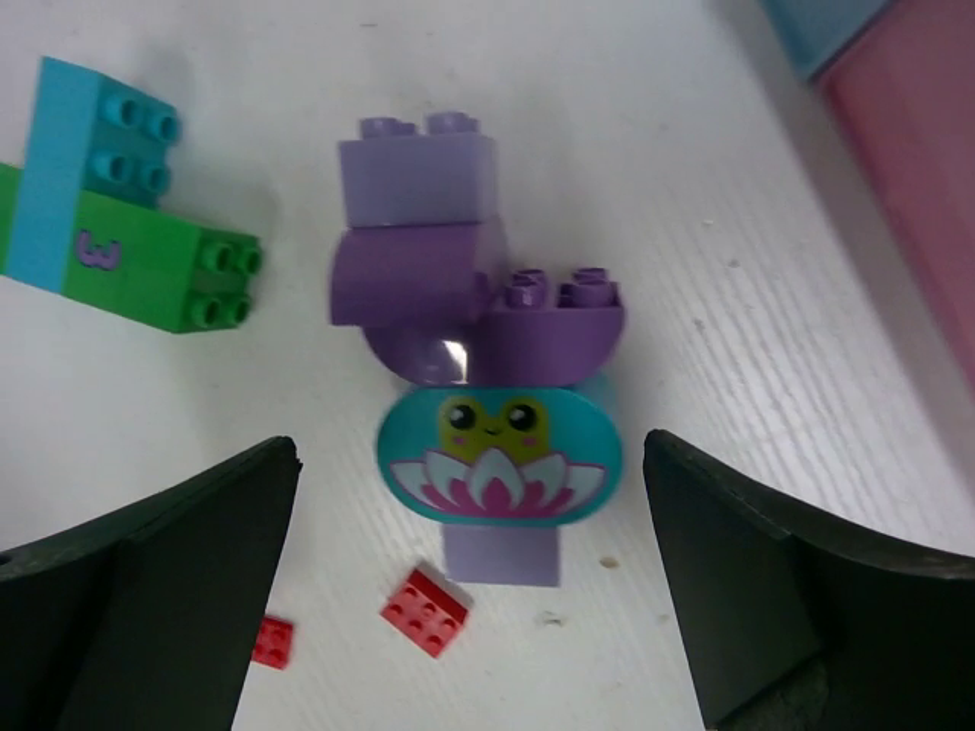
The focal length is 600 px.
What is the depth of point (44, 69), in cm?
16.4
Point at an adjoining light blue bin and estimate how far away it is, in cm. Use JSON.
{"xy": [814, 29], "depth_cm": 15.0}
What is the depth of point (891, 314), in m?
0.17
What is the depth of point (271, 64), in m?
0.19
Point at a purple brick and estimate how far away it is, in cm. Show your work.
Pixel: (404, 175)
Endpoints: (342, 172), (496, 165)
Span in the image = sqrt((496 - 342)**2 + (172 - 165)**2) = 154 px
True span ~ 3.6 cm
Distance = focal length * true span / span in the image = 600 * 3.6 / 154 = 14.0 cm
